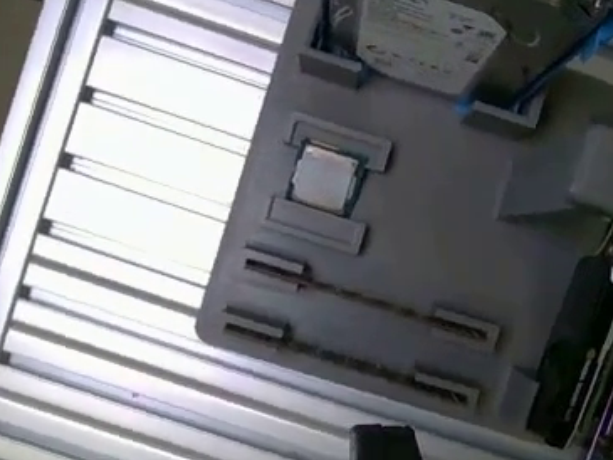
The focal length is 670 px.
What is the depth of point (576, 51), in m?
0.258
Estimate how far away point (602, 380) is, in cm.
30.3
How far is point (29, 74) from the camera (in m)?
0.366
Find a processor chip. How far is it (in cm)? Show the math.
Pixel: (324, 182)
Edge pixels: (294, 168), (356, 189)
Apparent span = √((356 − 294)² + (189 − 168)²) = 65 px
Physical span ≈ 3.5 cm
Depth = focal length × physical span / apparent span = 670 × 3.5 / 65 = 36.1 cm
